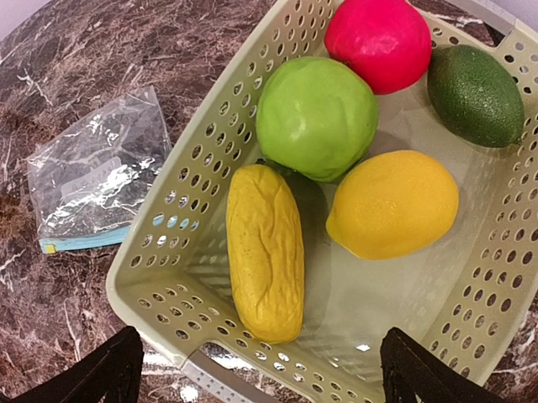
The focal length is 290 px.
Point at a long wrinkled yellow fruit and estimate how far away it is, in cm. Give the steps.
Location: (266, 249)
Edges: (229, 257), (303, 250)
Size in the image = sqrt((303 - 229)^2 + (257 - 250)^2) = 74 px
Actual size: about 4.6 cm
Distance from the camera = focal length * actual size / size in the image = 290 * 4.6 / 74 = 18.0 cm
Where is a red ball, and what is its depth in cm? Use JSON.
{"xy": [380, 37], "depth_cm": 14.5}
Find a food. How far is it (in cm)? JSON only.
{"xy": [475, 96], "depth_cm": 14.3}
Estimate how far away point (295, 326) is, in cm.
17.4
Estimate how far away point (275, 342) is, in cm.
17.5
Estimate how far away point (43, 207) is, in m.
0.262
